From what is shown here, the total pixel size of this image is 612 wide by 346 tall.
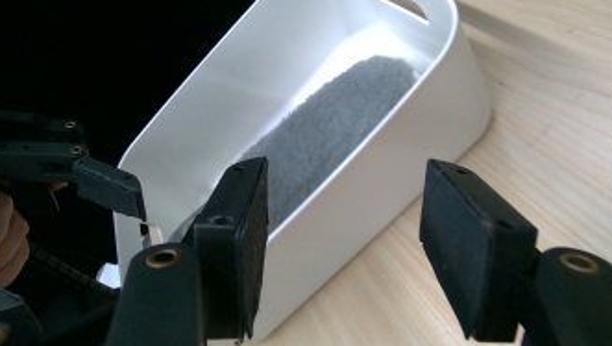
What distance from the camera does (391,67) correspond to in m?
0.269

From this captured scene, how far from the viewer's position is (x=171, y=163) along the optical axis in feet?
1.260

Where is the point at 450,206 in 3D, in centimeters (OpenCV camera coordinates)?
(3.1, 0.7, 8.6)

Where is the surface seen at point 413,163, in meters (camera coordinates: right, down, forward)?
(0.064, -0.006, 0.239)

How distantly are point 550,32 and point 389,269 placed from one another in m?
0.195

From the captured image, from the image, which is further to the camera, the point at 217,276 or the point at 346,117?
the point at 346,117

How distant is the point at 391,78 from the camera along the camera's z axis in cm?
26.4

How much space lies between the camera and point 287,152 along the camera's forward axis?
0.926ft

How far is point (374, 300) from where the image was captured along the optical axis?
10.51 inches

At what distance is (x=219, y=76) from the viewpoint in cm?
35.9

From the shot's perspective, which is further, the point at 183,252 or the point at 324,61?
the point at 324,61

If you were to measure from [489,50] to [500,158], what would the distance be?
0.295 feet

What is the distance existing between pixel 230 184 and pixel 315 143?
18.7 centimetres

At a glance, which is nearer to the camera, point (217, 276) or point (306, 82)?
point (217, 276)

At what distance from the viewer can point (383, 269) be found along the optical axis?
272 millimetres

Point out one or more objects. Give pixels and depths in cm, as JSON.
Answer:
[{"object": "grey cloth", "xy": [331, 132], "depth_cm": 26.8}, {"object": "table", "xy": [609, 76], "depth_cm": 23.5}, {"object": "white bin", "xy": [433, 84], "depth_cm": 20.1}]

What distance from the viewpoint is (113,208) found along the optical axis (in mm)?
211

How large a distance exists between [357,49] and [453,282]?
13.02 inches
